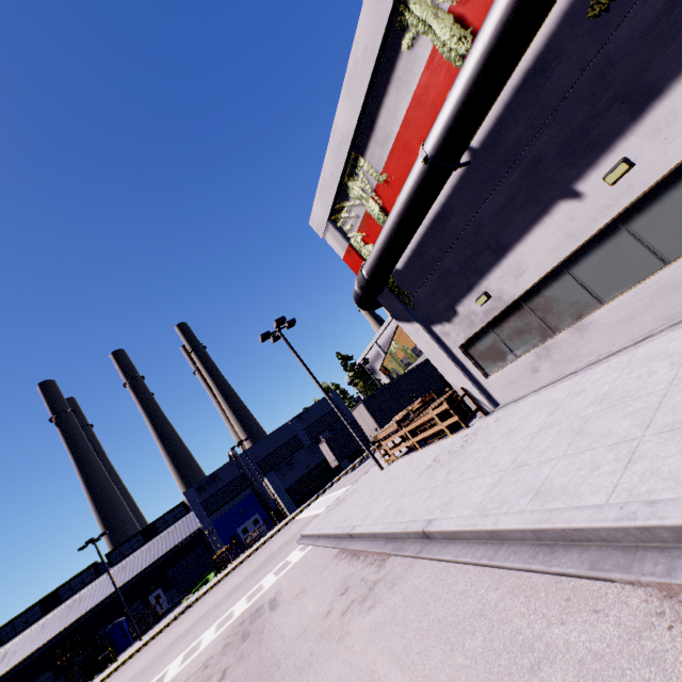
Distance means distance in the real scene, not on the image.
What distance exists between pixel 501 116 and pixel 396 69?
3488 millimetres

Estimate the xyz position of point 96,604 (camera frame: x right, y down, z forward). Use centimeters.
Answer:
(-2631, 2838, 3669)

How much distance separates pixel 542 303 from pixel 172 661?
19802mm

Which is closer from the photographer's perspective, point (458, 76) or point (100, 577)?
point (458, 76)

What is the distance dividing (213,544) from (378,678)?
1758 inches

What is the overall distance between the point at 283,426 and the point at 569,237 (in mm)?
46581

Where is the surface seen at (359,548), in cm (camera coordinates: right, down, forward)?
(51, 569, 937)

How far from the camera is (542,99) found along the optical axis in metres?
7.41

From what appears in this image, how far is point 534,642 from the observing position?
318 cm

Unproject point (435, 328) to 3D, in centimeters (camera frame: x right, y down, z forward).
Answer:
(358, -46, 1294)

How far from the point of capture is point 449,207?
10242 mm

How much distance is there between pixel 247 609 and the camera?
12875 millimetres

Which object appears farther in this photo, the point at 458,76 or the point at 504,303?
the point at 504,303

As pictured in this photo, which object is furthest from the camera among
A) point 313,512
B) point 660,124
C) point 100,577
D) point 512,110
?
point 100,577

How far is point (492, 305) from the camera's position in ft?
34.8

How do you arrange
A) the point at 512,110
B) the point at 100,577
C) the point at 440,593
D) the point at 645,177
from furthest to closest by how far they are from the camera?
the point at 100,577 > the point at 512,110 > the point at 645,177 > the point at 440,593

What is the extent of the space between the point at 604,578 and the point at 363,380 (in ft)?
159

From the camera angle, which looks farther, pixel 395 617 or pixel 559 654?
pixel 395 617

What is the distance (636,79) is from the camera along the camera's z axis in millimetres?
6250

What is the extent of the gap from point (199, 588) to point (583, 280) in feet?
146

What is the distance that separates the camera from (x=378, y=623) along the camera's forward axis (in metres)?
5.38

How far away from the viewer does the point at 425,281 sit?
40.2 feet

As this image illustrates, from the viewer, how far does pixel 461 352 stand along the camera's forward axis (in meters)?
12.5
